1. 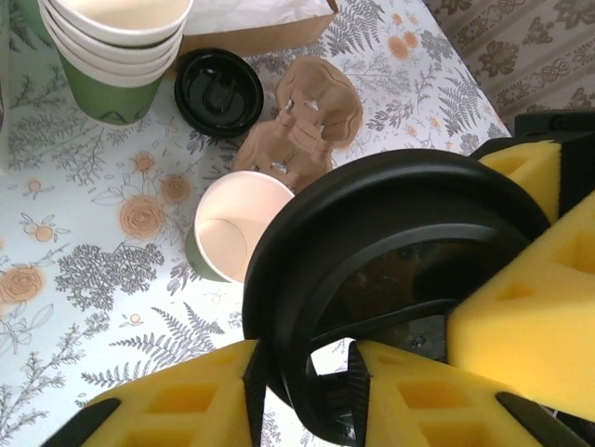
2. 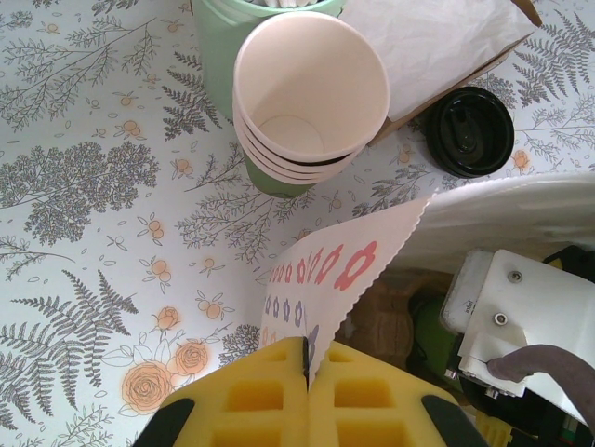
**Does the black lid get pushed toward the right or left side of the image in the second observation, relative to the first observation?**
Right.

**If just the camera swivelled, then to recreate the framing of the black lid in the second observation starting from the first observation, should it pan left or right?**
Left.

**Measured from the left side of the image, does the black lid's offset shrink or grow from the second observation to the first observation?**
Shrink.

